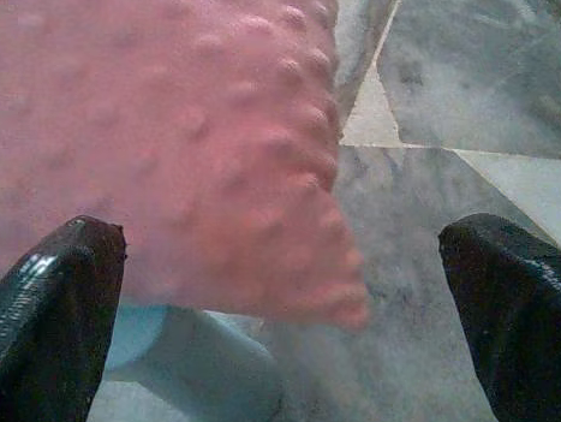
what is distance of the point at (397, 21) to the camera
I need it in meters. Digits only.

0.662

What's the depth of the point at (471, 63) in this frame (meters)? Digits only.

0.627

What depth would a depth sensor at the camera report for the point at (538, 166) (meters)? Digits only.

0.562

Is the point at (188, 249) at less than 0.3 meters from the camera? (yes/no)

yes

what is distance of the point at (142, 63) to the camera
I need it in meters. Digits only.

0.144

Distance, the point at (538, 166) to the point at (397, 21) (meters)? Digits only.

0.264

